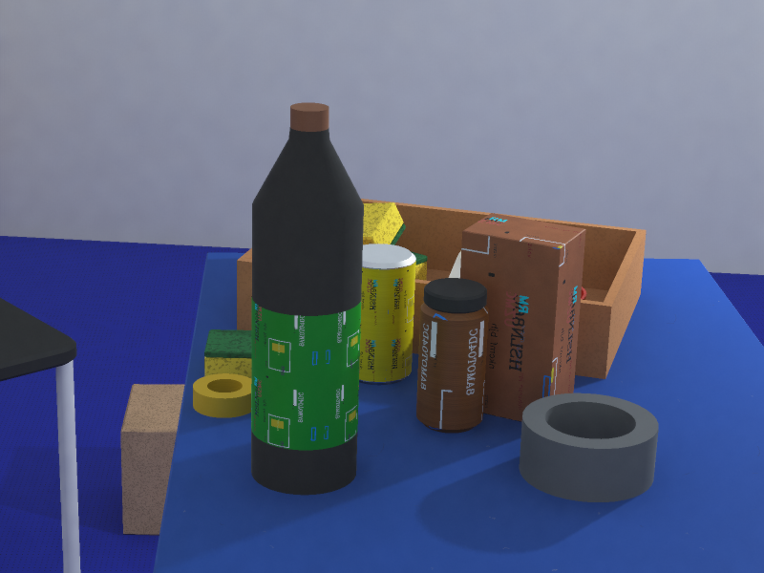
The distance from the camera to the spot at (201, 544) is 1.2 meters.
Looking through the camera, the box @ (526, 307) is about 1.4 meters away.
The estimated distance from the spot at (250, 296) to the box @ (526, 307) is 0.3 meters.
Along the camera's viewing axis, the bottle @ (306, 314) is 1.3 meters out.
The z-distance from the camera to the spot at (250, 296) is 1.6 meters.
